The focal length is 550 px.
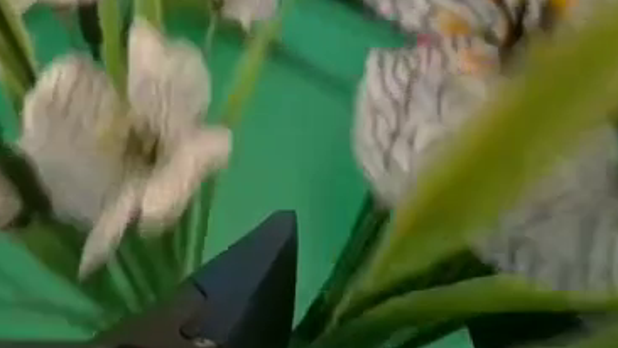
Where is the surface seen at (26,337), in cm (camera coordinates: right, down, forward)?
(-15.6, 8.9, 30.7)

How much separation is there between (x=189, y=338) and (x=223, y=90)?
403mm

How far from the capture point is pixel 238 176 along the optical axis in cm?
39.9

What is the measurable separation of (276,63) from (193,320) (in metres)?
0.435

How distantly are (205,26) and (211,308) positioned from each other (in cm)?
45.9

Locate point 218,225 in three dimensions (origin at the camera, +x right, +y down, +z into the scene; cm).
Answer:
(-6.1, 3.4, 37.0)

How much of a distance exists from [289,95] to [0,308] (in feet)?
0.853

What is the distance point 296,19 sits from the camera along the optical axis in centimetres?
53.1

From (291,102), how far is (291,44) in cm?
7.6

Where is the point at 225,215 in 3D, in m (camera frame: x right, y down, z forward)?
(-0.057, 0.028, 0.376)

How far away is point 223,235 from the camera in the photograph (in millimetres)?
367

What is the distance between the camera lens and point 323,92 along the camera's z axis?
1.559 feet

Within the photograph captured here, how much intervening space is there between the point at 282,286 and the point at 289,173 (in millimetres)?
325

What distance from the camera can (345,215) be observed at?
0.398 meters

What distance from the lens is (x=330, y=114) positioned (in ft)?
1.512

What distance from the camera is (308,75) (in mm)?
484

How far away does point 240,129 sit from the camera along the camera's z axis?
42.7cm

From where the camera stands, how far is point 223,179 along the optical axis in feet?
1.294
